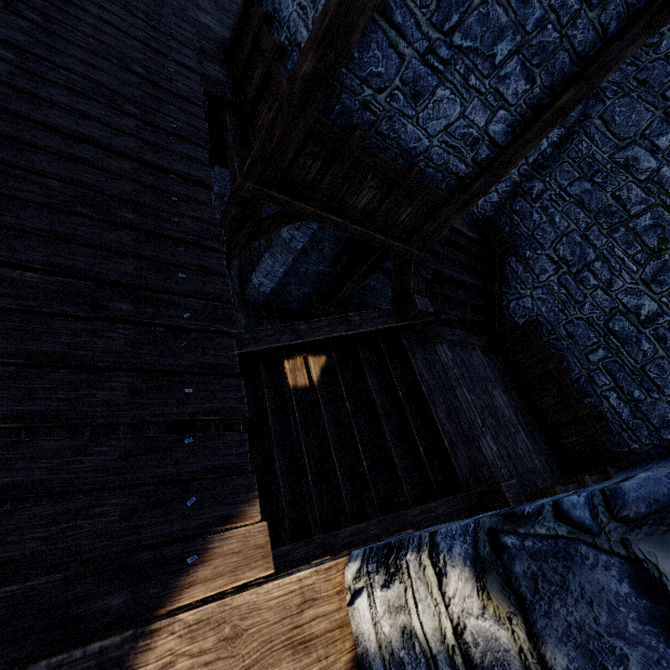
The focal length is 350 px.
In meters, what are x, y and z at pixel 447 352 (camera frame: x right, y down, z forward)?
(2.17, 0.34, 6.62)

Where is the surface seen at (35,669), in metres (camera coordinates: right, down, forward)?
(-1.00, 1.11, 1.18)

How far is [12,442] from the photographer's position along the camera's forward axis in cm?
146

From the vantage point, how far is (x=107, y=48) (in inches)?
136

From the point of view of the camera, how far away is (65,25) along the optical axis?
3265 mm

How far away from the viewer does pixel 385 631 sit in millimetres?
1633

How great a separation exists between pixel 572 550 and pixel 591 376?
695 centimetres

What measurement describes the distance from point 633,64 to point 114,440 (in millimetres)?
10320

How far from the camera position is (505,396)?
6997mm

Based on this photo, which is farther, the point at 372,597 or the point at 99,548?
the point at 372,597

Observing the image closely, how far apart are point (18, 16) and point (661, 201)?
30.0 ft

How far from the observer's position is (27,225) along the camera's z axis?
6.58 feet

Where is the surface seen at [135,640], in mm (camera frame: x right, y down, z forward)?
(-761, 1166, 1343)

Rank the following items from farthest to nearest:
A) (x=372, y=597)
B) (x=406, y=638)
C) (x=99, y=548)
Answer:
(x=372, y=597)
(x=406, y=638)
(x=99, y=548)

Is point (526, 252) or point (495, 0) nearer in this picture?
point (495, 0)

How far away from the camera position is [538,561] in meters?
1.18

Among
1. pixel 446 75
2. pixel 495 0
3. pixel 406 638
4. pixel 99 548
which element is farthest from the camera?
pixel 446 75

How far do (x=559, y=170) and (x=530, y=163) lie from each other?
0.63m

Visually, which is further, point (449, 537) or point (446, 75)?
point (446, 75)

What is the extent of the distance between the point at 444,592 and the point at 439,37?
4.53 meters

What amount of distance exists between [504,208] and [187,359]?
344 inches

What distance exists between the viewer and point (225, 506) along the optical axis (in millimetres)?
1791

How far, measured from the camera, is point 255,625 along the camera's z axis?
1580 millimetres
